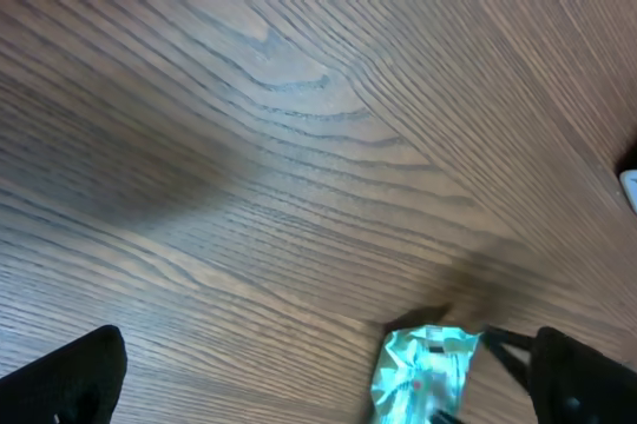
- how much left or right till im lined up with the packet
Answer in cm. Round it.
= right by 7
- Suppose you drive the end effector forward by 5.3 centimeters. Would you still come up short of the packet? True or false?
= True
- Is it an upward or downward move in the gripper's image to point at the packet?
= down
